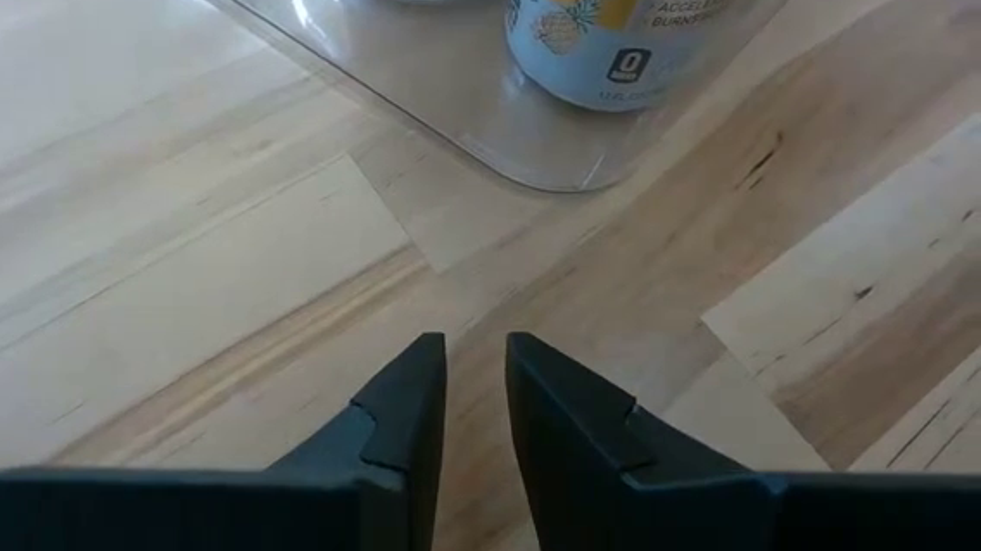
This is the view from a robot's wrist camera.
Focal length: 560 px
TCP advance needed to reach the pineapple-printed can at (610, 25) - 3.5 cm
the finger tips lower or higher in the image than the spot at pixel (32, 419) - higher
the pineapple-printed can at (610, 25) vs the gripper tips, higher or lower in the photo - higher
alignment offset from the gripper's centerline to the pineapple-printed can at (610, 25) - right by 2.9 cm / up by 6.3 cm
